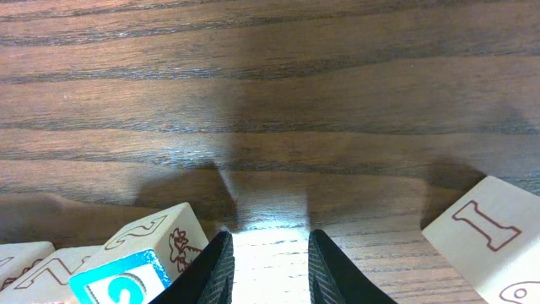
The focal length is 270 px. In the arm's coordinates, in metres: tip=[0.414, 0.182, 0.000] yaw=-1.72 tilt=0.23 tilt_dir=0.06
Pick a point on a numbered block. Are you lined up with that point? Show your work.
Numbered block: at (484, 232)
Where the gripper would land: (268, 237)
Offset right in the image ≈ 0.065 m
Offset up in the image ≈ 0.015 m
Image right, in the arm's axes = (cos(yaw), sin(yaw)) = (cos(-1.72), sin(-1.72)) = (-0.149, -0.989)
Image up, in the arm's axes = (-sin(yaw), cos(yaw)) = (0.989, -0.149)
Move = offset right × image right + offset up × image up = 0.065 × (-0.149, -0.989) + 0.015 × (0.989, -0.149) = (0.005, -0.067) m
Target = tip + move = (0.414, 0.182) + (0.005, -0.067) = (0.419, 0.115) m
Distance to move = √(0.005² + (-0.067)²) = 0.067 m
Lined up (within 0.02 m)? 0.067 ≥ 0.02, so no
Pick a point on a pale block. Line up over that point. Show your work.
Pale block: at (21, 256)
Where the gripper would land: (268, 237)
Offset right in the image ≈ -0.091 m
Offset up in the image ≈ -0.006 m
Image right, in the arm's axes = (cos(yaw), sin(yaw)) = (cos(-1.72), sin(-1.72)) = (-0.149, -0.989)
Image up, in the arm's axes = (-sin(yaw), cos(yaw)) = (0.989, -0.149)
Move = offset right × image right + offset up × image up = -0.091 × (-0.149, -0.989) + (-0.006) × (0.989, -0.149) = (0.008, 0.091) m
Target = tip + move = (0.414, 0.182) + (0.008, 0.091) = (0.422, 0.273) m
Distance to move = √(0.008² + 0.091²) = 0.091 m
Lined up already (within 0.02 m)? 0.091 ≥ 0.02, so no
